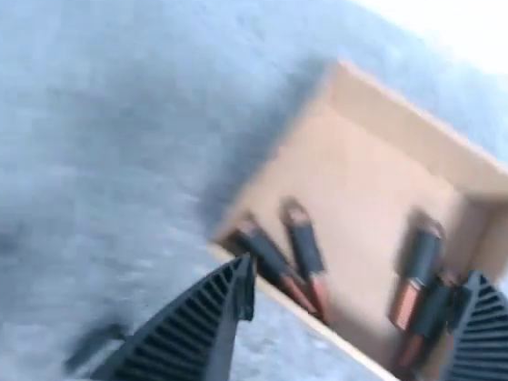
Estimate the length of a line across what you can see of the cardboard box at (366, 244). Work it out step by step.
Actual size ≈ 15.0 cm
Endpoints: (309, 324), (450, 129)
Size in the image = √((450 - 309)² + (324 - 129)²) = 241 px
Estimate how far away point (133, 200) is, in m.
0.286
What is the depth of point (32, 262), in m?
0.269
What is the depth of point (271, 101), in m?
0.318
